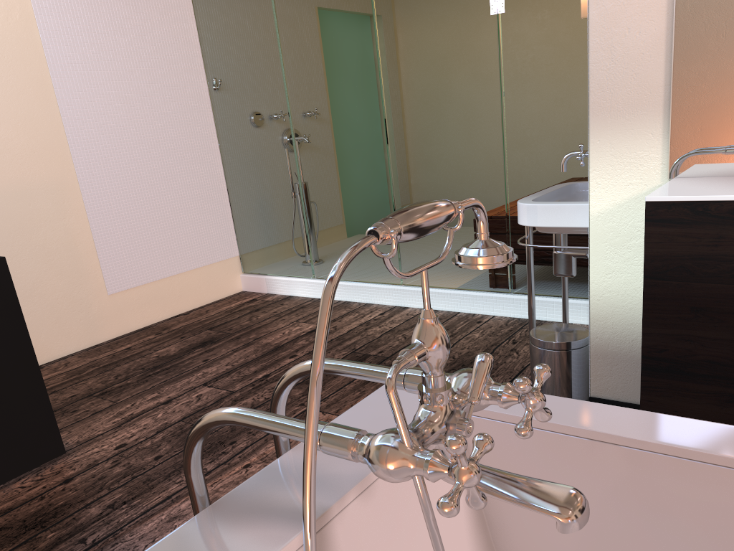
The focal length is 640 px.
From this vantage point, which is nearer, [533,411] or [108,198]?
[533,411]

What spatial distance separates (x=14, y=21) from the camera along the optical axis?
126 inches

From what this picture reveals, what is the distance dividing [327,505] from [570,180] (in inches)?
104

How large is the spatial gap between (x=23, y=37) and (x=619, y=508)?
3547mm

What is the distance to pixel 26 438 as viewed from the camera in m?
2.28

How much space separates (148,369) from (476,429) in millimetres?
2550

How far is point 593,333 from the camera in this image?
84.4 inches

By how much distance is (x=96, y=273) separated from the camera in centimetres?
364

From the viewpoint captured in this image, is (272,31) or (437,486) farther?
(272,31)

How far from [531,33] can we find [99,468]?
8.60 feet

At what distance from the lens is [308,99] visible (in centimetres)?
378

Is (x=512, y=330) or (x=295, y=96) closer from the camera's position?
(x=512, y=330)

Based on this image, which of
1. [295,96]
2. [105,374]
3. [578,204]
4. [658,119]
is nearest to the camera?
[658,119]

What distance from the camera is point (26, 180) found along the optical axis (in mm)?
3284

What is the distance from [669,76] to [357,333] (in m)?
2.05

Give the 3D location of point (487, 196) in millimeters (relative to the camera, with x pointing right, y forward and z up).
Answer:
(628, 3323, 547)

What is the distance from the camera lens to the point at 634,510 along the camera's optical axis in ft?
2.90

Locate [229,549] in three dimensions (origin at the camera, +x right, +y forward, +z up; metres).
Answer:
(-0.15, 0.71, -0.28)

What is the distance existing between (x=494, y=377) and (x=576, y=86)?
1.39m

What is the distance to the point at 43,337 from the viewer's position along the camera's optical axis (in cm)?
343

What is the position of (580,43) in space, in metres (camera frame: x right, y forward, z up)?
(0.96, 2.86, 1.16)

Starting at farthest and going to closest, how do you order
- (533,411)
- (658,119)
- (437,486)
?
(658,119)
(437,486)
(533,411)

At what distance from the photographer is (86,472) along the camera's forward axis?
2.26 meters
